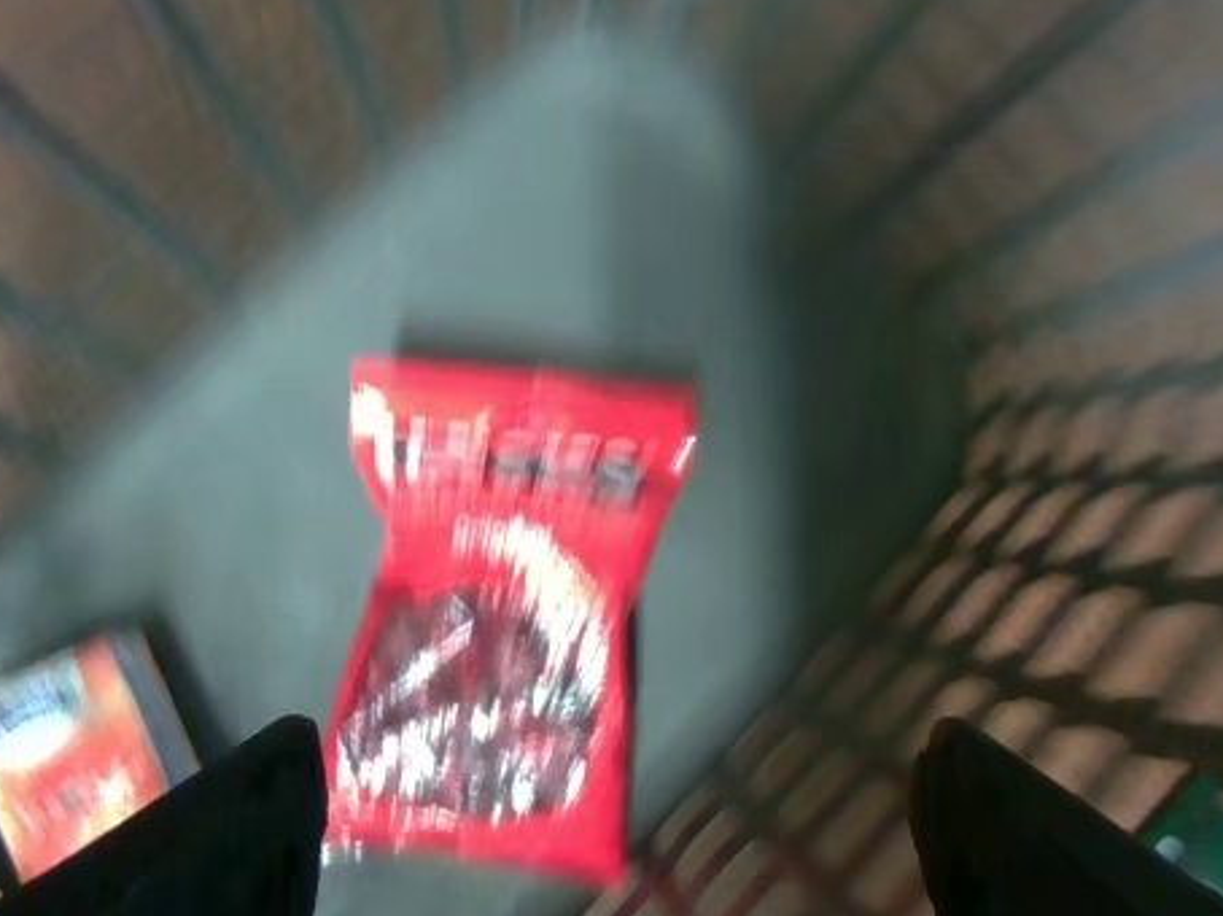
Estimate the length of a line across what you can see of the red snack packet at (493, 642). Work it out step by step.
Physical span: about 18.1 cm
Edge pixels: (466, 857), (528, 371)
Span in pixels = sqrt((528 - 466)^2 + (857 - 371)^2) = 490 px
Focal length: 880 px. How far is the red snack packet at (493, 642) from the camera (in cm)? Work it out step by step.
Distance from the camera = focal length * physical span / span in pixels = 880 * 18.1 / 490 = 32.5 cm
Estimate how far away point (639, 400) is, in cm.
34.5
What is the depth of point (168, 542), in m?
0.315
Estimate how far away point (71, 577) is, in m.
0.306
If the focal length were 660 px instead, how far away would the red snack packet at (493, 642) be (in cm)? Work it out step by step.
Distance from the camera = focal length * physical span / span in pixels = 660 * 18.1 / 490 = 24.4 cm
